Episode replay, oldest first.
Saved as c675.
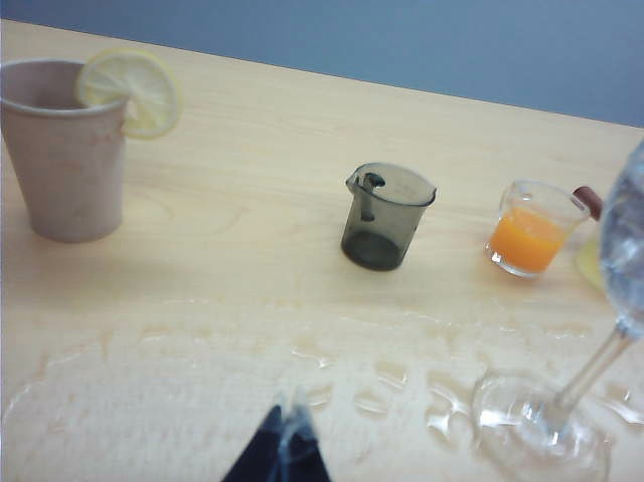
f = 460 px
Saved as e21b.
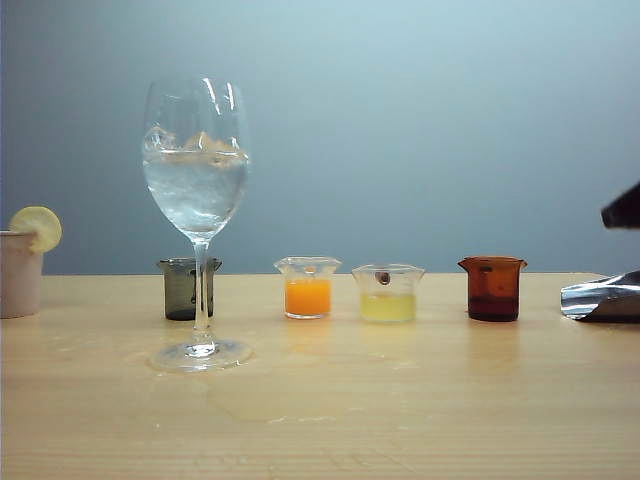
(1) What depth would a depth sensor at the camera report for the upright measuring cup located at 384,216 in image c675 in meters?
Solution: 0.306m
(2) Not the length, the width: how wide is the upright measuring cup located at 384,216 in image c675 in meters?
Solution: 0.050m
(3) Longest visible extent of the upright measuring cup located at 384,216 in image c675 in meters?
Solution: 0.081m
